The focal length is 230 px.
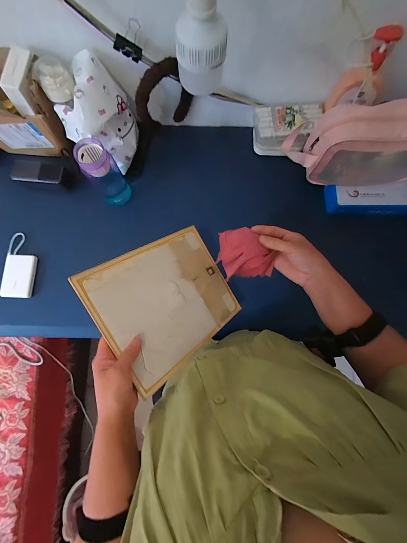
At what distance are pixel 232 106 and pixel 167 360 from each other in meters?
0.657

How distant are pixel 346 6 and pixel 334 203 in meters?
0.390

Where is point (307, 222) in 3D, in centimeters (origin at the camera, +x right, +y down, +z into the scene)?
(35.0, -16.5, 76.6)

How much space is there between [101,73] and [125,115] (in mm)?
87

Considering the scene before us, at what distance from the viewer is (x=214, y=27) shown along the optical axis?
28.1 cm

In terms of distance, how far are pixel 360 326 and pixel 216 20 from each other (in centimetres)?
44.8

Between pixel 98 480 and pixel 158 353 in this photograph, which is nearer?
pixel 98 480

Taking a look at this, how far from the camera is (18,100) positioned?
19.41 inches

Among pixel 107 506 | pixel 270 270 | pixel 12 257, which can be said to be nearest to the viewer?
pixel 107 506

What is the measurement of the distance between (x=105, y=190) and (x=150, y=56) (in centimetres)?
31.2

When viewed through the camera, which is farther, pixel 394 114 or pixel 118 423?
pixel 394 114

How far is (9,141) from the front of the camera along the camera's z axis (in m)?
0.610

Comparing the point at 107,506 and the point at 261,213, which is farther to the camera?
the point at 261,213

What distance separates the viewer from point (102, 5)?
450 mm

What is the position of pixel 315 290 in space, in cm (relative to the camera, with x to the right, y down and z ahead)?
(17.5, 2.9, 35.7)

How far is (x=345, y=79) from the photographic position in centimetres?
51.0

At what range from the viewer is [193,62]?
30.1cm

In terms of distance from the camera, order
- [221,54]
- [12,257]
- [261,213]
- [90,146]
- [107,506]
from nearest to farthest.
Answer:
[107,506] → [221,54] → [90,146] → [12,257] → [261,213]

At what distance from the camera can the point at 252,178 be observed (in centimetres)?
72.6

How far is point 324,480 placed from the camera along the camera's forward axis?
16.7 cm

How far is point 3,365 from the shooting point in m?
0.827

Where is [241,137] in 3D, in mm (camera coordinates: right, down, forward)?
(113, -398, 679)

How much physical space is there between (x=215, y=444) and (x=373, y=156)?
1.781 feet
